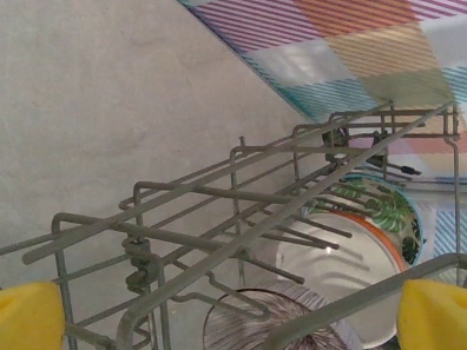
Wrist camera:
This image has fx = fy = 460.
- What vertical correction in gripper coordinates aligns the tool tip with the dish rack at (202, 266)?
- 0.038m down
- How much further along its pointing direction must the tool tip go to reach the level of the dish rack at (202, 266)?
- 0.052m
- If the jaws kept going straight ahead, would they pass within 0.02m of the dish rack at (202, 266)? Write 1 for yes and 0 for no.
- 0
